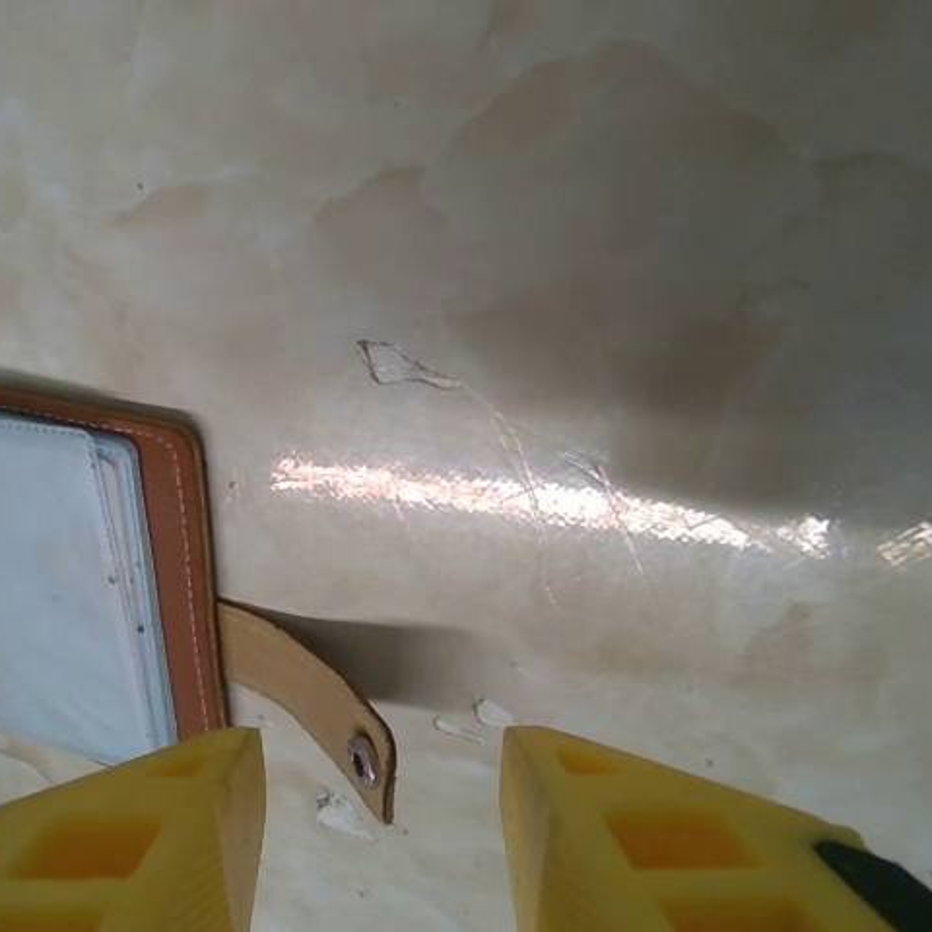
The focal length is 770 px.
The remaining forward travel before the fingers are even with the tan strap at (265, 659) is 6.3 cm.
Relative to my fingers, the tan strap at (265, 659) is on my left.
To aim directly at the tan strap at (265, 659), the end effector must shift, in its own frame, down.
